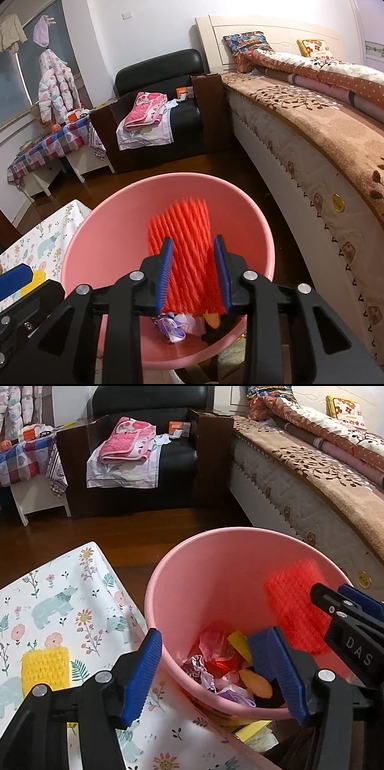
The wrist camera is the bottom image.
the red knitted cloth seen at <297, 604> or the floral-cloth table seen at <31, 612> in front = The red knitted cloth
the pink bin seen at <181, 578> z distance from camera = 26.4cm
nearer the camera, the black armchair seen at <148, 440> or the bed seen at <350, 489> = The bed
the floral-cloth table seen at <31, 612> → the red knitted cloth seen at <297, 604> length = 29.1cm
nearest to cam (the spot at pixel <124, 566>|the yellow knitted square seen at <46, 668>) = The yellow knitted square seen at <46, 668>
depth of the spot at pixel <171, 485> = 114.3cm
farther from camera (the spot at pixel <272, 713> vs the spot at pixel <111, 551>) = The spot at pixel <111, 551>
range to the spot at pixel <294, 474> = 61.7cm
